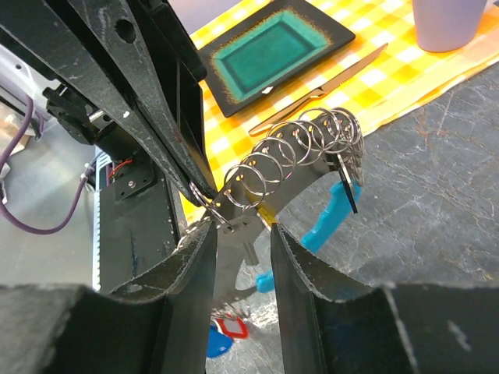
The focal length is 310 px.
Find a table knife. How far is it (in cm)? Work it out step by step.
Pixel: (333, 83)
Endpoints: (251, 135), (380, 53)
Size in the image = √((380 − 251)² + (135 − 53)²) = 153 px
Real size ≈ 19.8 cm
Distance from the camera = focal length × real size / size in the image = 310 × 19.8 / 153 = 40.1 cm
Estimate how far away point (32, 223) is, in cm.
52.3
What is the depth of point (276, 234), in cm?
12.9
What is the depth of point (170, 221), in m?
0.394
